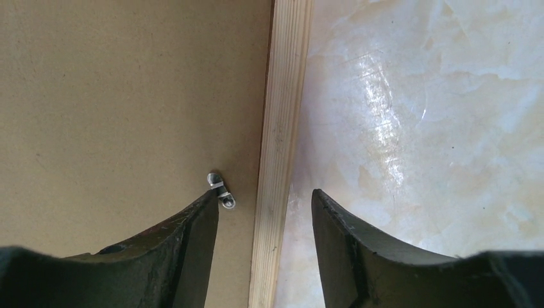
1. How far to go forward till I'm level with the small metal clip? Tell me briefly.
The small metal clip: 1.0 centimetres.
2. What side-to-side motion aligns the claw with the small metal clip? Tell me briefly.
Should be 2.8 centimetres to the left.
